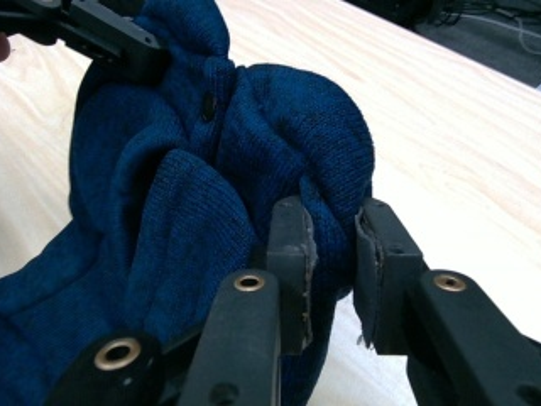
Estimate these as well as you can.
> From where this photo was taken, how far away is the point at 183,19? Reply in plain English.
In this image, the depth of the point at 183,19 is roughly 5.4 in.
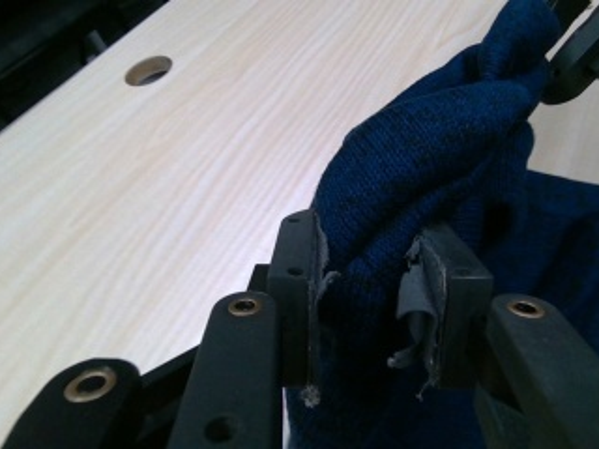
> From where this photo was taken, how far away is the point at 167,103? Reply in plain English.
In this image, the depth of the point at 167,103 is roughly 14.8 in.
